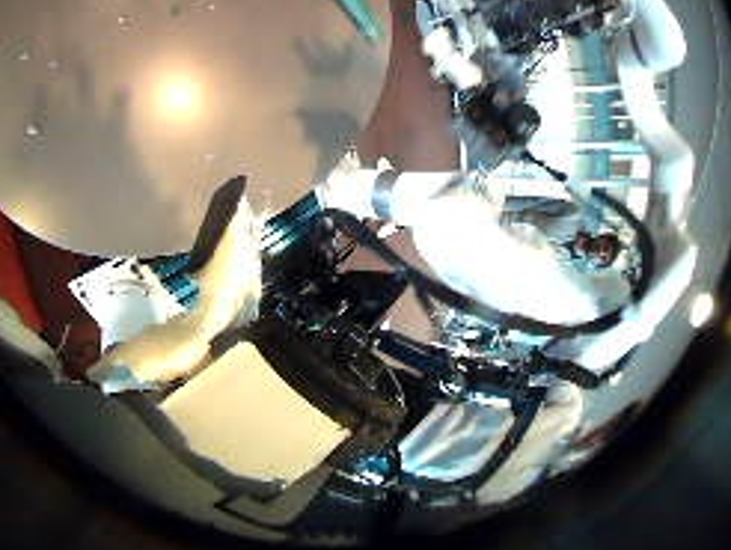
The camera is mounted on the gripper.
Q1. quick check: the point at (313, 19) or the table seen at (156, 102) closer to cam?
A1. The table seen at (156, 102)

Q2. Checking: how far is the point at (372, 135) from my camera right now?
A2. 142.0 centimeters

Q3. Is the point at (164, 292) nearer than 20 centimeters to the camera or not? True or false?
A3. False

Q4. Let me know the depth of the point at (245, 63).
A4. 16.0 centimeters

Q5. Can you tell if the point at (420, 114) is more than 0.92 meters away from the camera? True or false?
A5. True

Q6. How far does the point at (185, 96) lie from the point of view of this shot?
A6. 14.2 centimeters

